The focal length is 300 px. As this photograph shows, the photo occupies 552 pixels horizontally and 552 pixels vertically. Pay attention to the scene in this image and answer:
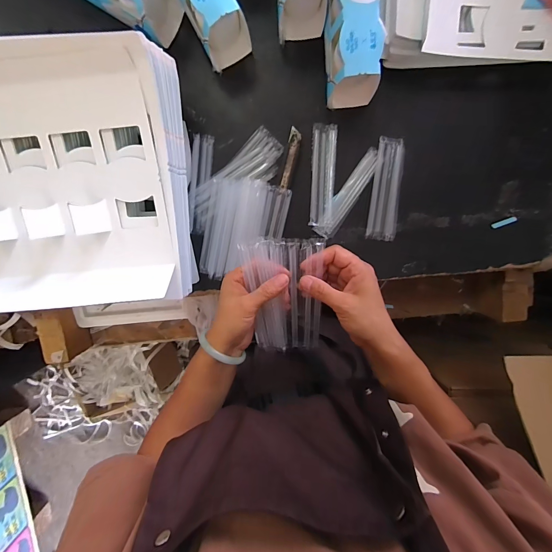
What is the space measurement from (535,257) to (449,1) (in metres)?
0.400

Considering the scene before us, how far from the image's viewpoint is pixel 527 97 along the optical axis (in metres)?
0.450

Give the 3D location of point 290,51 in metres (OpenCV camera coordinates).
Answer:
(0.022, -0.346, 0.460)

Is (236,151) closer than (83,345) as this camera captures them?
Yes

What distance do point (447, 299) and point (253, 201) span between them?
46.3 cm

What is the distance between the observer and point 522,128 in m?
0.458

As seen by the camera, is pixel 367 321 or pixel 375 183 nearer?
pixel 367 321

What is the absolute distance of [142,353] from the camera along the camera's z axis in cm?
116.2

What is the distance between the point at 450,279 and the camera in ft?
2.065

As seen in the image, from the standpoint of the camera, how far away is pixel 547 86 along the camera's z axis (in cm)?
44.4

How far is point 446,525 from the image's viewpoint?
21.2 cm

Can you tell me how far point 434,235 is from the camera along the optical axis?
0.495 metres

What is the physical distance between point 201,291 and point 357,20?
43.7cm

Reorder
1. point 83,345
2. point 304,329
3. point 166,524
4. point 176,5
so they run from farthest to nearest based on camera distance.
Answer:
point 83,345 → point 176,5 → point 304,329 → point 166,524

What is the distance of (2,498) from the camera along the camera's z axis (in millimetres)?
1232

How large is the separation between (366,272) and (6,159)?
469 mm

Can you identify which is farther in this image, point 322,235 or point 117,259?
point 322,235

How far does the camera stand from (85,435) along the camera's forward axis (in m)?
1.432

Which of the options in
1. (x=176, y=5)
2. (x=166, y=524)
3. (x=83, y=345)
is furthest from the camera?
(x=83, y=345)

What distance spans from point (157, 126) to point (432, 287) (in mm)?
586

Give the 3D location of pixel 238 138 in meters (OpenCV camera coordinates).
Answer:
(-0.061, -0.224, 0.485)

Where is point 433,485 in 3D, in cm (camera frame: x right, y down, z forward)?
(12.7, 16.9, 24.1)

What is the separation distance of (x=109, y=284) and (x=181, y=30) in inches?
15.75
